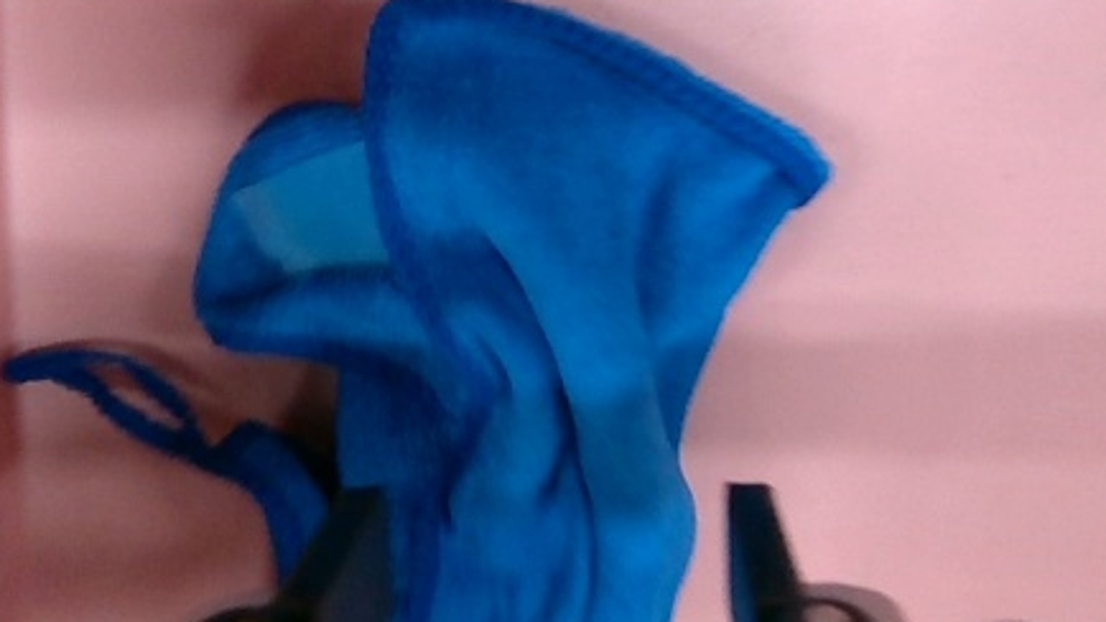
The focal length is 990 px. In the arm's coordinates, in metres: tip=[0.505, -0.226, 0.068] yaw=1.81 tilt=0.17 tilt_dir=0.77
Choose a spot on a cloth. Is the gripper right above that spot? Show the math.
Cloth: at (526, 296)
Spot straight below the gripper: (549, 431)
Offset right in the picture ≈ -0.003 m
Offset up in the picture ≈ 0.030 m
Picture right, in the arm's axes = (cos(yaw), sin(yaw)) = (cos(1.81), sin(1.81)) = (-0.237, 0.972)
Picture up, in the arm's axes = (-sin(yaw), cos(yaw)) = (-0.972, -0.237)
Move = offset right × picture right + offset up × picture up = -0.003 × (-0.237, 0.972) + 0.030 × (-0.972, -0.237) = (-0.028, -0.010) m
Goal = tip + move = (0.505, -0.226) + (-0.028, -0.010) = (0.477, -0.236) m
Distance to move = √((-0.028)² + (-0.010)²) = 0.030 m
Lined up (within 0.02 m)? 0.030 ≥ 0.02, so no
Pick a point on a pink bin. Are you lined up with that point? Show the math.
Pink bin: at (1023, 197)
Spot straight below the gripper: (549, 431)
Offset right in the picture ≈ 0.112 m
Offset up in the picture ≈ 0.036 m
Picture right, in the arm's axes = (cos(yaw), sin(yaw)) = (cos(1.81), sin(1.81)) = (-0.237, 0.972)
Picture up, in the arm's axes = (-sin(yaw), cos(yaw)) = (-0.972, -0.237)
Move = offset right × picture right + offset up × picture up = 0.112 × (-0.237, 0.972) + 0.036 × (-0.972, -0.237) = (-0.062, 0.100) m
Goal = tip + move = (0.505, -0.226) + (-0.062, 0.100) = (0.443, -0.126) m
Distance to move = √((-0.062)² + 0.100²) = 0.118 m
Lined up (within 0.02 m)? 0.118 ≥ 0.02, so no
